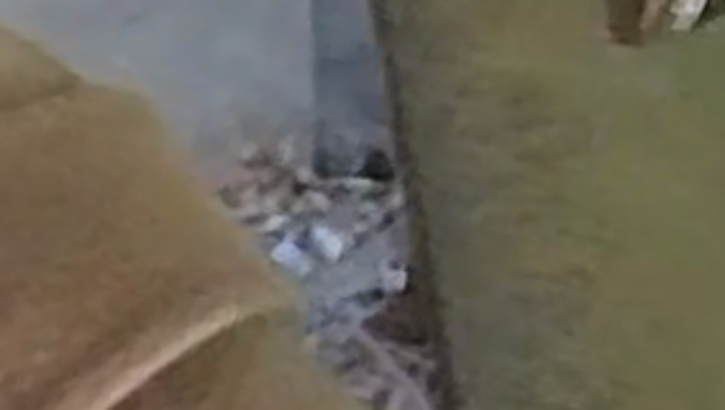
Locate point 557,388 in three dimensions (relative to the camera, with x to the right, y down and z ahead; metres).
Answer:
(0.042, 0.040, 0.379)

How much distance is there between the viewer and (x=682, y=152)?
0.407 metres

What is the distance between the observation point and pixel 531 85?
41.4 centimetres

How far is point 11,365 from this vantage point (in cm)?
25.4

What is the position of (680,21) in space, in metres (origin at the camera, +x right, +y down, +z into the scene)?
(0.076, -0.044, 0.421)

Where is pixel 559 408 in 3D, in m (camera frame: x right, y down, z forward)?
(0.042, 0.044, 0.376)

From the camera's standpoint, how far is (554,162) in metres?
0.406

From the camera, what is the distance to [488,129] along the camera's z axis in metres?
0.410

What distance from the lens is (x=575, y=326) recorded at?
387 millimetres

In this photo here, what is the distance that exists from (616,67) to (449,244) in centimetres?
6.1

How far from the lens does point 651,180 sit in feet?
1.324

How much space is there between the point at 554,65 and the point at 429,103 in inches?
1.24

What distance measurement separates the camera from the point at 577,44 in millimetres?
419

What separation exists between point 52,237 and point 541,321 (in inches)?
5.76

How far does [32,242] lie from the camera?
0.270m
